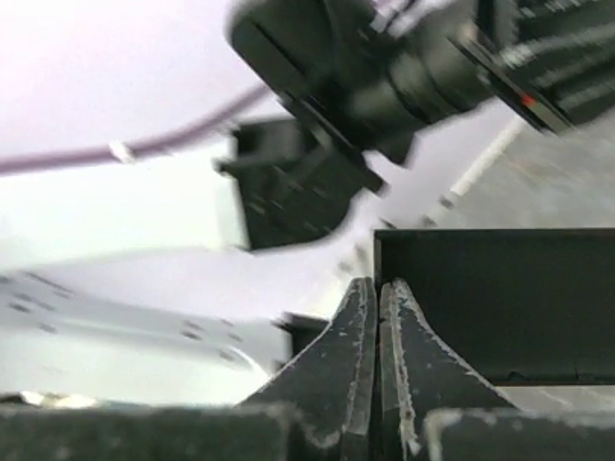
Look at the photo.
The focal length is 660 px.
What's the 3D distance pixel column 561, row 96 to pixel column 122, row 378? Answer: 313mm
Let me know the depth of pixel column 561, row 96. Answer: 278mm
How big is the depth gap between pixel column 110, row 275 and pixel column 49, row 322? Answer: 361mm
